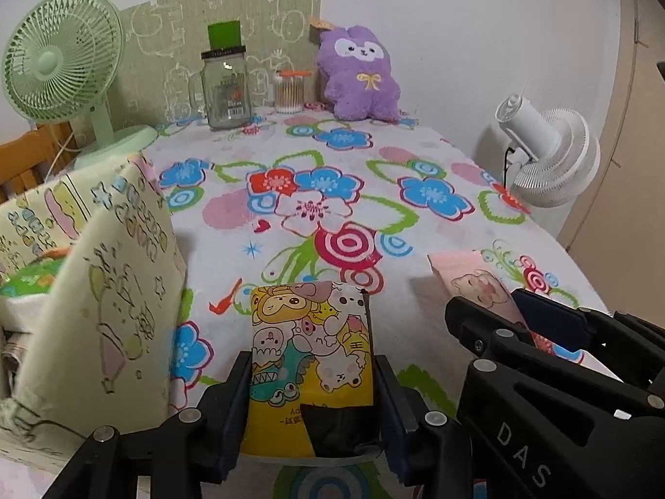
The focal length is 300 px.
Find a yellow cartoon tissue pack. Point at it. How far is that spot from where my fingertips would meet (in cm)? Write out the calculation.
Where the fingertips would meet: pixel (309, 360), depth ≈ 13.1 cm
Yellow cartoon tissue pack: pixel (310, 361), depth ≈ 10.3 cm
Forward = object depth - fingertip depth = 10.3 - 13.1 = -2.8 cm
Right of the fingertips ≈ 0.0 cm
Down from the fingertips ≈ -0.7 cm
Total distance = √(forward² + right² + down²) = √((-2.8)² + 0.0² + (-0.7)²) = 2.9 cm
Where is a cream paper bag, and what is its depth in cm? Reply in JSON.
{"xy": [79, 293], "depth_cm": 7.7}
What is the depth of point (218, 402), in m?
0.08
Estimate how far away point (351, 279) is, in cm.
20.1
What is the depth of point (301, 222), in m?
0.25
